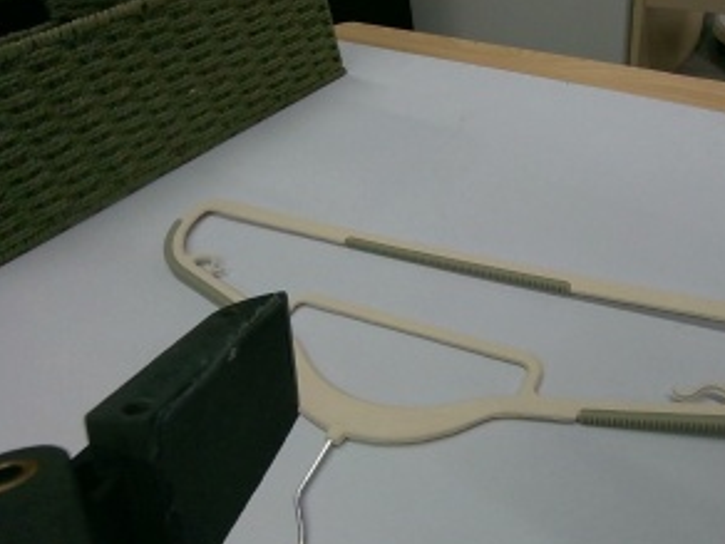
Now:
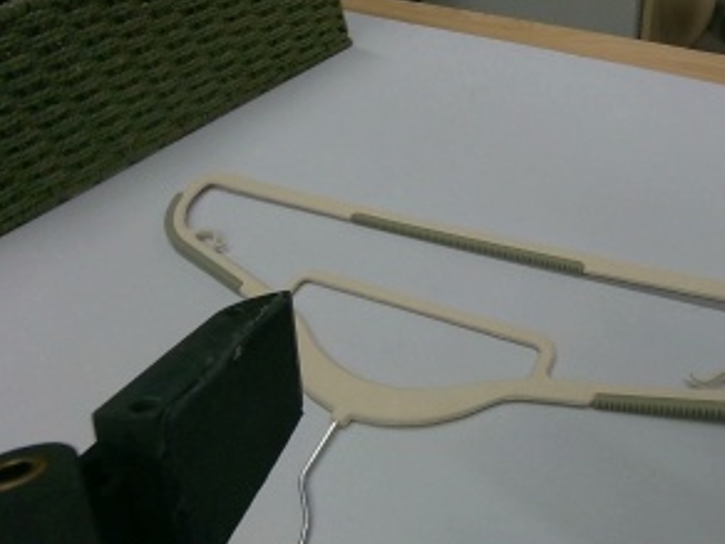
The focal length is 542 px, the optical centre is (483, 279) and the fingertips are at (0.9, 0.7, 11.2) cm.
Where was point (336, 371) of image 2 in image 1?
[331, 391]
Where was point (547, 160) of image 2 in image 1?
[535, 183]
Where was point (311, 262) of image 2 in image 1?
[306, 285]
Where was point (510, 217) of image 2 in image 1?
[499, 239]
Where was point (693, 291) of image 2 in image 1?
[676, 309]
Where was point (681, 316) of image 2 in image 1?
[664, 333]
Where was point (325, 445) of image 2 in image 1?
[320, 463]
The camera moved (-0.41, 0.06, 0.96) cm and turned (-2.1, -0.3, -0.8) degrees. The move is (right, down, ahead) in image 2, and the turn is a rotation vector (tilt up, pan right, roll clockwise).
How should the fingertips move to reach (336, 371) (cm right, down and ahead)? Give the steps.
Match in image 1: (331, 391)
Lens distortion: small
With the camera's turn undone = (331, 391) rotated by (2.1, 0.3, 0.8) degrees = (334, 368)
Parallax in y = 368 - 371 = -3 px, too small to triangulate
Depth ≈ 25.4 cm
Right of the camera = (x - centre x) × depth / focal length = (336 - 483) × 25.4 / 542 = -6.9 cm
Down from the camera = (y - centre y) × depth / focal length = (371 - 279) × 25.4 / 542 = 4.3 cm
From the fingertips = (right, down, depth) - fingertips = (-6.9, 4.3, 25.4) - (0.9, 0.7, 11.2) = (-7.8, 3.6, 14.2) cm
Between the fingers? no
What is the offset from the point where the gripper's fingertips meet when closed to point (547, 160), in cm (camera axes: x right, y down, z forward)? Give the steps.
Match in image 1: (535, 183)
Lens distortion: small
With the camera's turn undone = (535, 183) rotated by (2.1, 0.3, 0.8) degrees = (540, 163)
Parallax in x = 540 - 547 = -7 px, too small to triangulate
Depth ≈ 36.1 cm
Right of the camera = (x - centre x) × depth / focal length = (547 - 483) × 36.1 / 542 = 4.3 cm
Down from the camera = (y - centre y) × depth / focal length = (160 - 279) × 36.1 / 542 = -7.9 cm
From the fingertips = (right, down, depth) - fingertips = (4.3, -7.9, 36.1) - (0.9, 0.7, 11.2) = (3.4, -8.6, 24.9) cm
Between the fingers? no
